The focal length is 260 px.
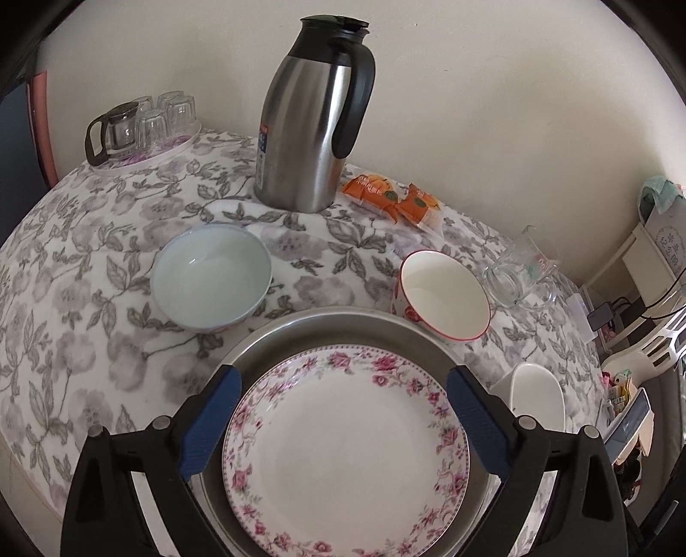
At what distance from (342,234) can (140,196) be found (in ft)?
1.07

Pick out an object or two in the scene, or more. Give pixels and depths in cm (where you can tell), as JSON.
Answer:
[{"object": "steel thermos jug", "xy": [308, 115], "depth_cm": 24.8}, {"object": "rose-patterned plate", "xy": [348, 444], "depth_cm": 18.3}, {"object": "glass mug", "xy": [520, 269]}, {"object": "round metal tray", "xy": [326, 319], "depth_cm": 21.1}, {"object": "strawberry-patterned bowl", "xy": [443, 296], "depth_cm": 30.9}, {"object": "pale blue bowl", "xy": [212, 278], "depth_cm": 23.5}]

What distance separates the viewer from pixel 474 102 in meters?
0.34

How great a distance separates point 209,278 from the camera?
0.767 ft

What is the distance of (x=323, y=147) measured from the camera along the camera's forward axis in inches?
11.12

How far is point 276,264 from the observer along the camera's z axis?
0.29 meters

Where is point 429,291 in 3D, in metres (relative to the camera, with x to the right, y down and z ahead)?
(0.109, -0.004, 0.316)

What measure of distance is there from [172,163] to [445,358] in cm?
52.3

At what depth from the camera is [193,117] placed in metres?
0.39

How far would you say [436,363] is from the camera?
219 mm

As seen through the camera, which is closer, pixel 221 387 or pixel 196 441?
pixel 196 441

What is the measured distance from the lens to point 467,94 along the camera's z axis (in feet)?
1.10

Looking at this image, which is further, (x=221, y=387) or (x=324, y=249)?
(x=324, y=249)

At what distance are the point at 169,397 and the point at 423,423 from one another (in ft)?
0.73

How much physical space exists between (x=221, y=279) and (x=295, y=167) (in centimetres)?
16.8

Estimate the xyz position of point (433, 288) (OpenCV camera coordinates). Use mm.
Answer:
(113, -7, 312)

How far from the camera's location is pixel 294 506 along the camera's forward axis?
0.14 metres

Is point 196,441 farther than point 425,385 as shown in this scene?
No
